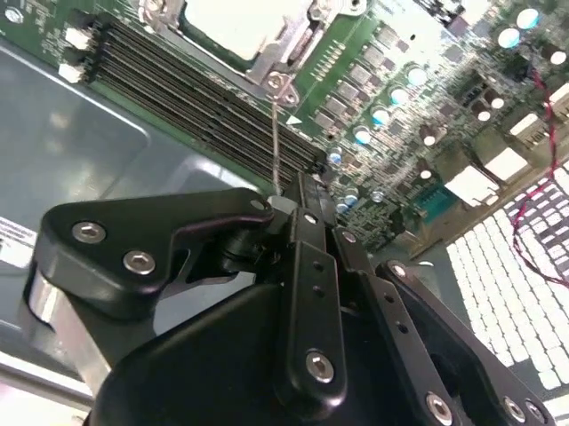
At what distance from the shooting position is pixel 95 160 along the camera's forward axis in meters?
0.18

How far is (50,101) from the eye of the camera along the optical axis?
18.9 centimetres

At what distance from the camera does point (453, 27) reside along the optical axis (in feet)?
0.49

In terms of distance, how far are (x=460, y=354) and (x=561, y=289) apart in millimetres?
77

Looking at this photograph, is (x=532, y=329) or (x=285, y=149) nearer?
(x=532, y=329)

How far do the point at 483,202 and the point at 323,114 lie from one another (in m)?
0.10

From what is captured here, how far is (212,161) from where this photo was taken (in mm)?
230

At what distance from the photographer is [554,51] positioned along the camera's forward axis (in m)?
0.16

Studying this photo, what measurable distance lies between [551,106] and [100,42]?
9.07 inches

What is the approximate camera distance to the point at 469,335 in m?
0.10

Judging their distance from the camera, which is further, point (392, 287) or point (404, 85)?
point (404, 85)

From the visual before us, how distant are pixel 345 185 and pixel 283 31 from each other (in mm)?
102

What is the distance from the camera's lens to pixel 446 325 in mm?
98

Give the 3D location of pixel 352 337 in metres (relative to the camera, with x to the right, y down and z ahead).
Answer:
(0.017, 0.030, 0.084)

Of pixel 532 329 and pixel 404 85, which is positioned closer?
pixel 532 329

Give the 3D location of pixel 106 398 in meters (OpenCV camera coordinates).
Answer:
(-0.026, 0.028, 0.051)

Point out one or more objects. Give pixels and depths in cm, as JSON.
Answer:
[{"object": "cpu", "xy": [233, 21], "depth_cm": 17.0}, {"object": "thin latch lever", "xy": [276, 143], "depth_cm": 21.1}]

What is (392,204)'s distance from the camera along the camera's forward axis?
236 mm
